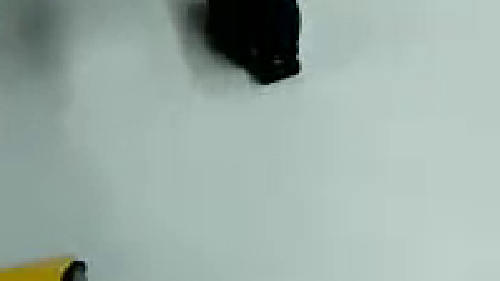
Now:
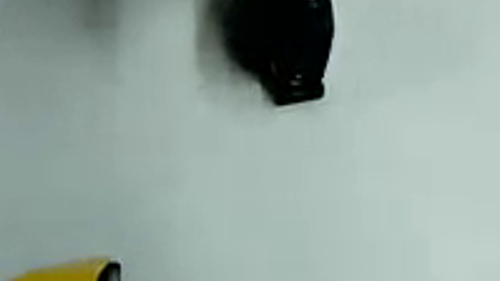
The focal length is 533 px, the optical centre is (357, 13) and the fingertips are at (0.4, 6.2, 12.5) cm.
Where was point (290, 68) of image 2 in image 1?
[270, 50]
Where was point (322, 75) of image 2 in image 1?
[296, 55]
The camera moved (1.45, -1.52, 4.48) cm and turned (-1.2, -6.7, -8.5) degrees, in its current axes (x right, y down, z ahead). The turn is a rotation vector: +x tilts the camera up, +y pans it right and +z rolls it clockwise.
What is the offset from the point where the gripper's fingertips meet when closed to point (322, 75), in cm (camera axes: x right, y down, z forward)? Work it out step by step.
Match in image 1: (296, 55)
Lens distortion: small
With the camera's turn undone = (296, 55) rotated by (1.2, 6.7, 8.5) degrees = (354, 39)
Parallax in y = 39 - 75 = -36 px
Pixels from centre = 39 - 13 = 26 px
Depth = (focal length * move down - pixels from centre * move ahead) / parallax = (533 * (-1.52) - 26 * 4.48) / (-36) = (-810.16 - 116.48) / (-36) = -926.64 / (-36) = 25.7 cm
Right of the camera = (x - centre x) * depth / focal length = (322 - 357) * 25.7 / 533 = -1.7 cm
Down from the camera = (y - centre y) * depth / focal length = (75 - 13) * 25.7 / 533 = 3.0 cm
Offset = (right, down, depth) - fingertips = (-1.7, 3.0, 25.7) - (0.4, 6.2, 12.5) = (-2.1, -3.2, 13.2) cm
Is that point where the fingertips would close? no
